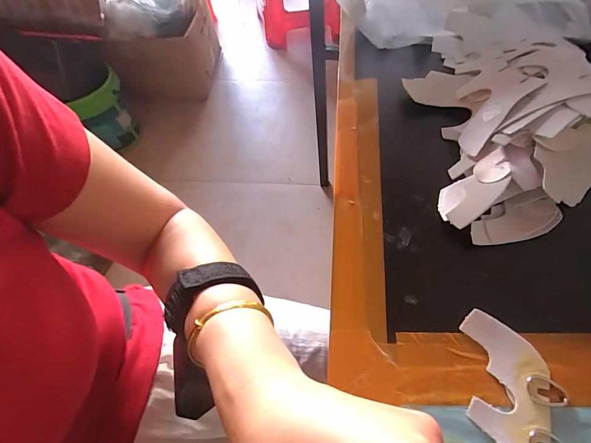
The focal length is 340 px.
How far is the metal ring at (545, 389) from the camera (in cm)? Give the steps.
Endpoints: (527, 378), (565, 406)
True size ≈ 3.3 cm
Size in pixels = √((565 − 527)² + (406 − 378)²) = 47 px
Depth = focal length × true size / size in pixels = 340 × 3.3 / 47 = 23.9 cm
